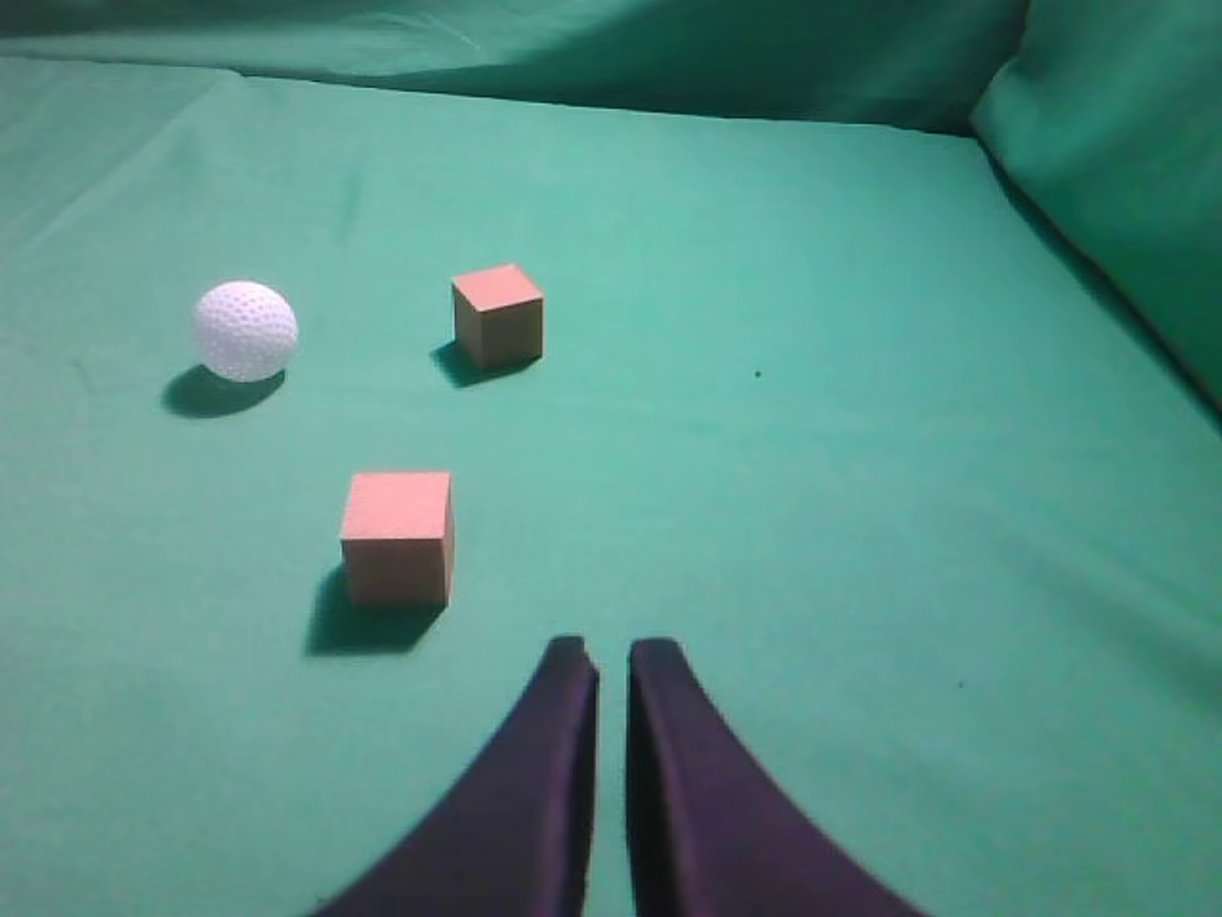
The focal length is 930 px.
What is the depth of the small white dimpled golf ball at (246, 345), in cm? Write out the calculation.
Physical size ≈ 3.9 cm
Edge pixels: (246, 281), (246, 381)
Size in the image = 381 - 281 = 100 px
Depth = focal length * physical size / size in the image = 930 * 3.9 / 100 = 36.3 cm
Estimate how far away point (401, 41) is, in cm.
66.9
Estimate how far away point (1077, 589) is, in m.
0.310
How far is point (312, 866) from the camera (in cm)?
22.5
